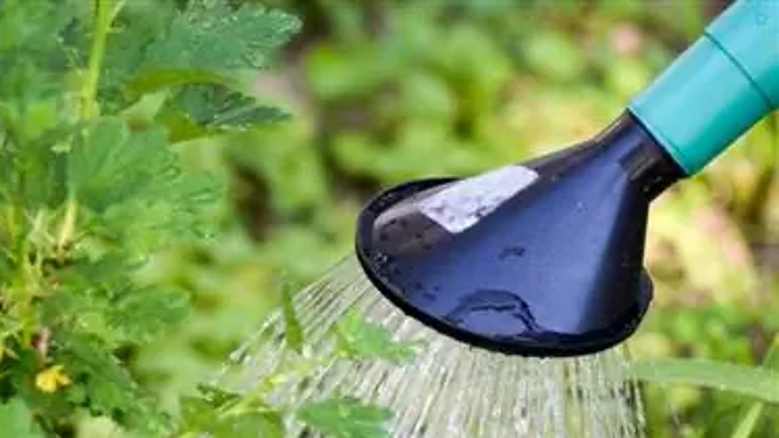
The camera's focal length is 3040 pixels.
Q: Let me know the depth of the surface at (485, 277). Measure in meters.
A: approx. 1.104 m
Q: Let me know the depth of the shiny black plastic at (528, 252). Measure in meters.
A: approx. 1.109 m
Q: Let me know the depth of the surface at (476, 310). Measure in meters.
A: approx. 1.099 m
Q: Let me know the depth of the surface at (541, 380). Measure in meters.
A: approx. 1.231 m
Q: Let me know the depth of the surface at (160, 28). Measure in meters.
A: approx. 1.029 m
